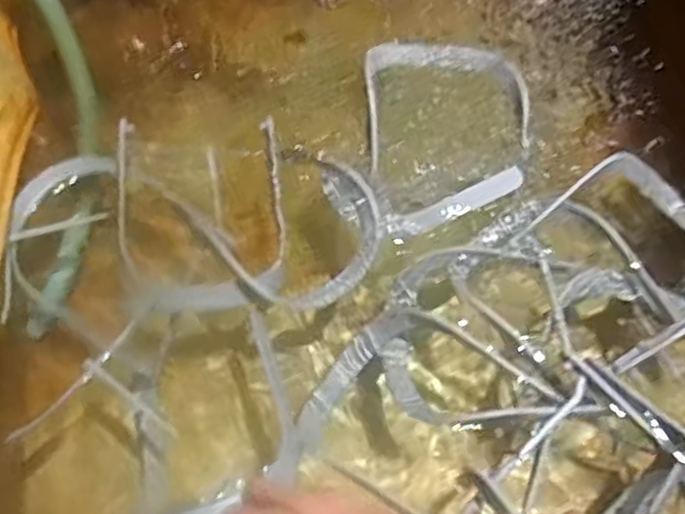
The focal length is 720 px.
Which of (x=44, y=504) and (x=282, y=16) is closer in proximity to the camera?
(x=44, y=504)

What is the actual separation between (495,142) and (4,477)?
21.95 inches

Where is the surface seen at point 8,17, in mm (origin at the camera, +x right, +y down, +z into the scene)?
(-346, -248, 738)

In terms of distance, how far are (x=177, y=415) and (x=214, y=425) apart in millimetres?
38

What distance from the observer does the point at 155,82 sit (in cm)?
77.9

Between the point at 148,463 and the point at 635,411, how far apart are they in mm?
425

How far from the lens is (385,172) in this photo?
2.335ft

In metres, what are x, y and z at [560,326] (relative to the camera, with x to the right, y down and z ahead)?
(0.197, 0.063, 0.659)

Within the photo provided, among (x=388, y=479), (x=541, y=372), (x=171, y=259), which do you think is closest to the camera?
(x=541, y=372)

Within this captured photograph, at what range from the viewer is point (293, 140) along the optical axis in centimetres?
72.5

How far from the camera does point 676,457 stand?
0.60 m

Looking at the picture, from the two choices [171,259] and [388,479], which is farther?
[171,259]

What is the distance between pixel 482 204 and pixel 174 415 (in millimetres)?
368

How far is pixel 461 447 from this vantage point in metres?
0.70

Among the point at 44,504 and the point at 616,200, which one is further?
the point at 616,200

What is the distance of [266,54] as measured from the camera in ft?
2.62

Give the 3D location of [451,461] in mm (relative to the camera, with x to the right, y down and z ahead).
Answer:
(105, 199, 705)

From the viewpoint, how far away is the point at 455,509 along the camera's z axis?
2.286 ft

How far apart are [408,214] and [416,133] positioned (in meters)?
0.09

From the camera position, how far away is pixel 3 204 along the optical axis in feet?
2.05

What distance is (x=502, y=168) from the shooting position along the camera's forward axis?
2.367 ft

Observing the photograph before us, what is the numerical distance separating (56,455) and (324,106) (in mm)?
432

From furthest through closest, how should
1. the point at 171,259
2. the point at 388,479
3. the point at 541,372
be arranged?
the point at 171,259 → the point at 388,479 → the point at 541,372
